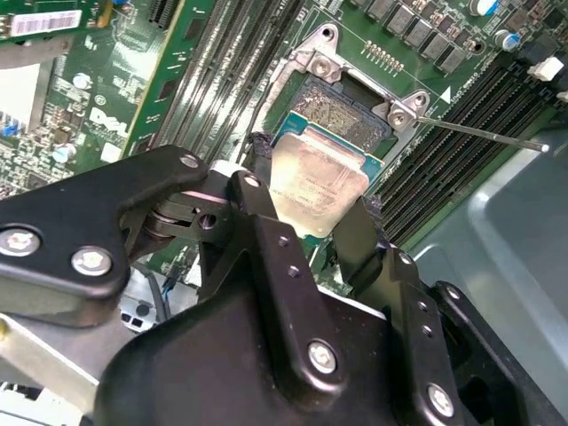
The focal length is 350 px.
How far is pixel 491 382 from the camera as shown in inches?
3.50

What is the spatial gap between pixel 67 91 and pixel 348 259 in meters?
0.17

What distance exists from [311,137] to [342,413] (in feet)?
0.33

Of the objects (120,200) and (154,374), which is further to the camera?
(120,200)

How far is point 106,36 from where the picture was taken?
0.540 ft

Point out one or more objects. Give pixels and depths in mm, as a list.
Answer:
- thin silver lever rod [479, 133]: 134 mm

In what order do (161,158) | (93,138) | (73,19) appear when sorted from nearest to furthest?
(161,158) → (73,19) → (93,138)

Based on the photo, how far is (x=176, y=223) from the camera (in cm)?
10.2

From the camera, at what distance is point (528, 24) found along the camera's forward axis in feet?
0.50

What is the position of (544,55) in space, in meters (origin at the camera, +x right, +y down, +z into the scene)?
(0.110, -0.065, 0.146)

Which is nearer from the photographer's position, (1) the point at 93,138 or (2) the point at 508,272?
(2) the point at 508,272

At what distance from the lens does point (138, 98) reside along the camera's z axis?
18.1 cm

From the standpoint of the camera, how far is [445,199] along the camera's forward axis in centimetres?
20.2

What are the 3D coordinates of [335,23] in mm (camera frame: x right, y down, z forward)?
(24, -84, 156)

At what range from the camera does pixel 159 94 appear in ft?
0.52

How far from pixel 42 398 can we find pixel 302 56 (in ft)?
0.82

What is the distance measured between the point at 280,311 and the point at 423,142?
0.15 meters

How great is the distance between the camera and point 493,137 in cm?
12.8
